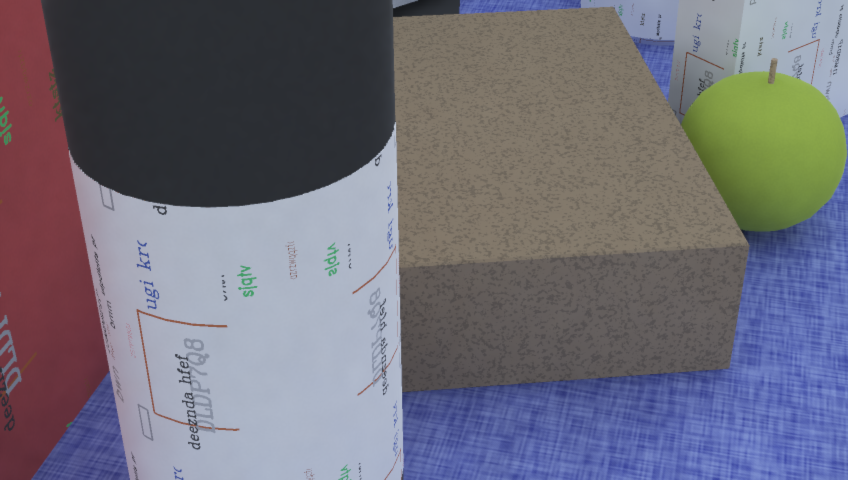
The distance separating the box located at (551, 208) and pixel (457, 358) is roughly 2.4 inches.
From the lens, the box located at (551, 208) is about 17.3 inches away.
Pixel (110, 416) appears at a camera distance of 17.1 inches.
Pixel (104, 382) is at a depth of 17.7 inches.
